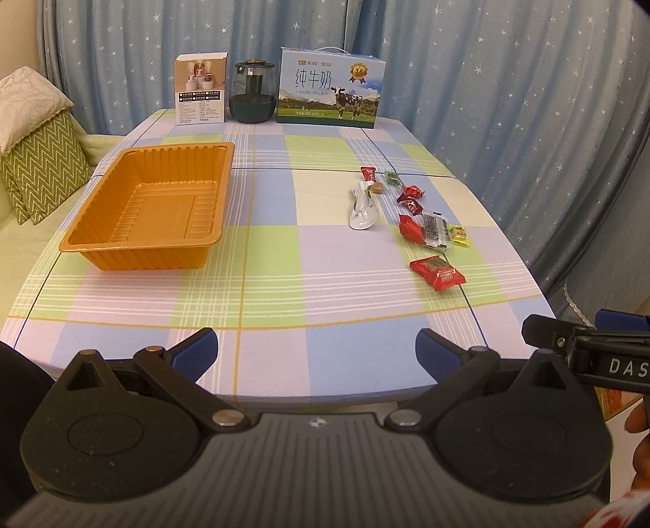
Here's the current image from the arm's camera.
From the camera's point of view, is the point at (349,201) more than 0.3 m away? Yes.
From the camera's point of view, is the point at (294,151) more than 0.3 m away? Yes.
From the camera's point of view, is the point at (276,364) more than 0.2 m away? Yes.
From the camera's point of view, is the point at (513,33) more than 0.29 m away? Yes.
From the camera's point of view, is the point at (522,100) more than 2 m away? No.
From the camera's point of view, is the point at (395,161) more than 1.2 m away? No.
